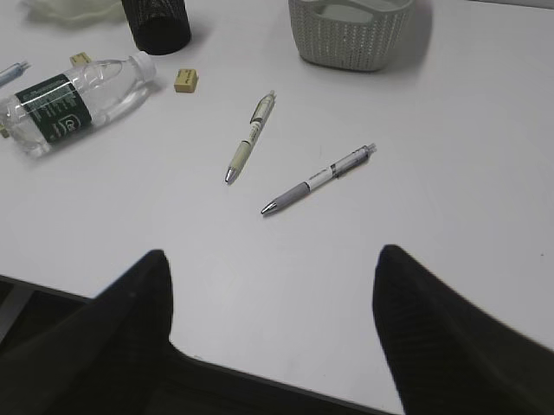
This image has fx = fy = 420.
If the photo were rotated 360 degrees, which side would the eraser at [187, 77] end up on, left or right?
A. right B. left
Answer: B.
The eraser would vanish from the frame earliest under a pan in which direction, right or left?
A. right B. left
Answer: A.
